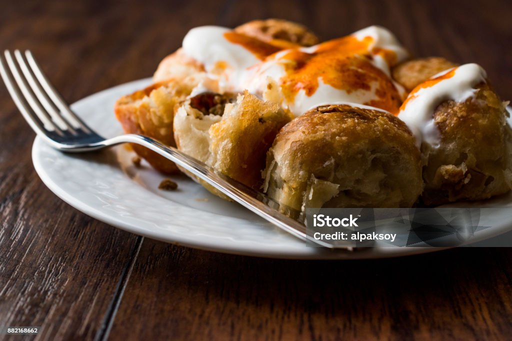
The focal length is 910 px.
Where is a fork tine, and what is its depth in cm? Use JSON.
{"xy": [43, 96], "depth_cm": 41.7}
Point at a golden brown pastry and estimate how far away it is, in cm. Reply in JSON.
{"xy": [344, 160], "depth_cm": 31.2}
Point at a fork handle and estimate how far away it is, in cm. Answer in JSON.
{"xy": [213, 180], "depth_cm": 32.1}
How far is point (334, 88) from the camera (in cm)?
35.2
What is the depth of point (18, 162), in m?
0.408
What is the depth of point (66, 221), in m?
0.349
